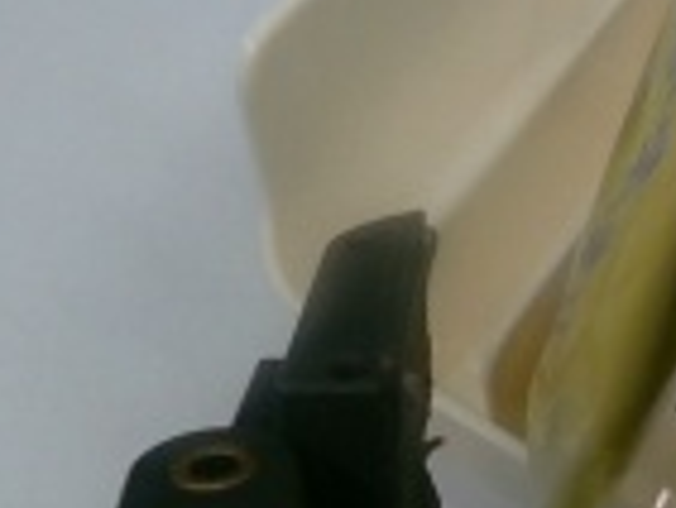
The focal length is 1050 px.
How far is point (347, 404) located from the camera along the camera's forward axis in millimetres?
75

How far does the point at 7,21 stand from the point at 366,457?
0.951ft

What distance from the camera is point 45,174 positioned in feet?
0.98

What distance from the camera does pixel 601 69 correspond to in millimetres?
233

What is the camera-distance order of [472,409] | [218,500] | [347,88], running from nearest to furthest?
[218,500], [472,409], [347,88]

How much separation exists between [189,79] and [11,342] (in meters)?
0.09

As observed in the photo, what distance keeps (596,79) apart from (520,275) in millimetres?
49

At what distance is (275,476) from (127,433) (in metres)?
0.19

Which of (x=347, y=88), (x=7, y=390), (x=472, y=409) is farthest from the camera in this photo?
(x=7, y=390)

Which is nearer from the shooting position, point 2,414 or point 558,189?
point 558,189

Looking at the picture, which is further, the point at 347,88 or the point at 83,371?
the point at 83,371

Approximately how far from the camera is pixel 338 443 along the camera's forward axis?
0.249ft

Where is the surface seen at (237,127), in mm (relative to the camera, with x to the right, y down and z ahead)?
(-28, -36, 302)

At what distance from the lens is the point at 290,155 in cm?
20.9

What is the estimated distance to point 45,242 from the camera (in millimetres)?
286

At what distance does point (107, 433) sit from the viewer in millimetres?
254

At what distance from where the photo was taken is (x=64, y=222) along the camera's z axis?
28.9cm

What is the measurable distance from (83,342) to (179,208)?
0.04 m

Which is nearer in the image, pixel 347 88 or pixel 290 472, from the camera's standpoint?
pixel 290 472

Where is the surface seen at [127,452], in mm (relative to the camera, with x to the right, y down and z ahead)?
(-48, 47, 251)

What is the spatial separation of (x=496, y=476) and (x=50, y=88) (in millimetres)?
178

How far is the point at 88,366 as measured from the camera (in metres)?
0.26

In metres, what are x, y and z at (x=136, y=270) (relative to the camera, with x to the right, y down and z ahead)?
(-0.051, 0.004, 0.278)
